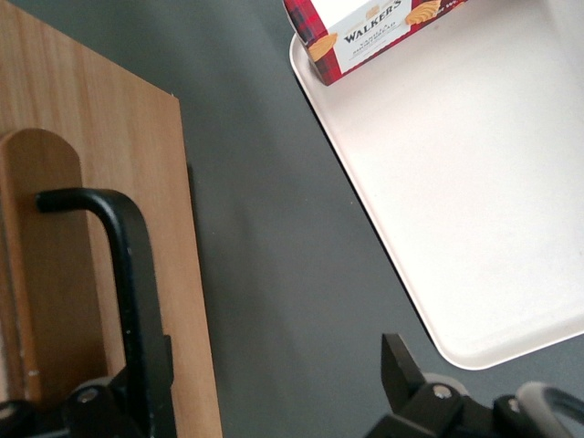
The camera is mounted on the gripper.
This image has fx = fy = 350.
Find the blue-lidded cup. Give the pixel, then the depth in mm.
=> Not in the image.
